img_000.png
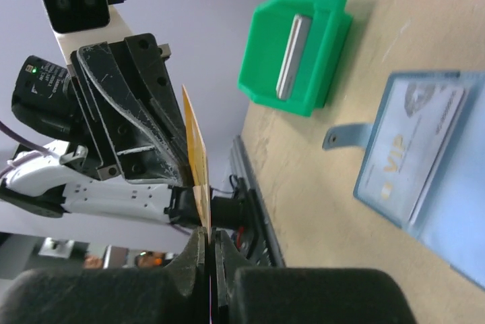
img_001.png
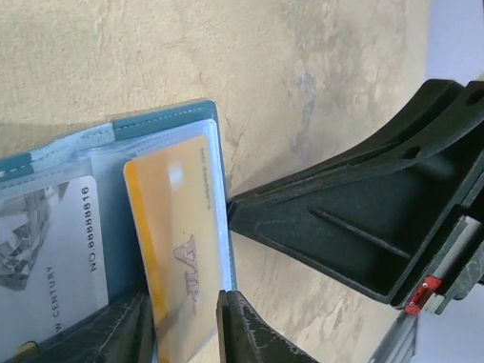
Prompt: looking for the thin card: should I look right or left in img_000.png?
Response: Right.

